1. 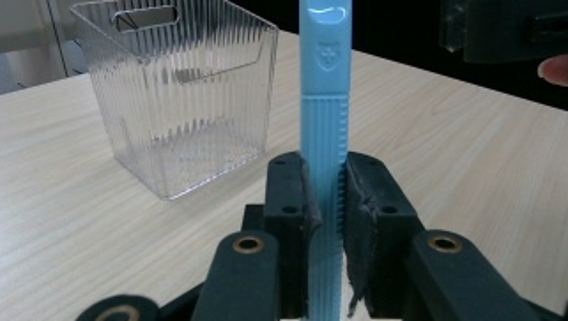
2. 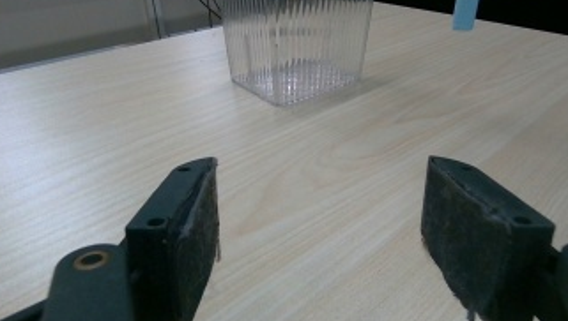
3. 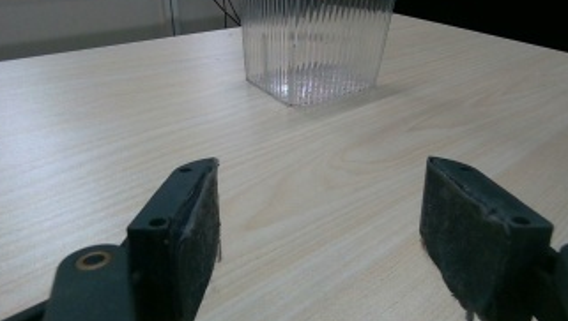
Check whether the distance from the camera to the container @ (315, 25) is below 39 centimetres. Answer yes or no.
yes

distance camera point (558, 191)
Its depth is about 22.8 centimetres.

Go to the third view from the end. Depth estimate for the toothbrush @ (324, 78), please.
8.7 centimetres from the camera.

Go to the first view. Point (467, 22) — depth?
Its depth is about 14.3 centimetres.

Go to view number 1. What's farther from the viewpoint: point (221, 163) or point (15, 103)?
Point (15, 103) is farther.

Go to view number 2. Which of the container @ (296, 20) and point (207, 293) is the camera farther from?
The container @ (296, 20) lies farther out.

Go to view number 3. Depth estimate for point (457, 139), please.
Roughly 27.7 centimetres.

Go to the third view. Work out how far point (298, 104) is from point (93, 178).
Approximately 16.2 centimetres.

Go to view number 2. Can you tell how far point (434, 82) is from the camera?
Estimated at 35.9 centimetres.

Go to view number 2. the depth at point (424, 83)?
About 35.4 centimetres from the camera.

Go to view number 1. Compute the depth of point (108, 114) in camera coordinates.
I'd say 27.5 centimetres.

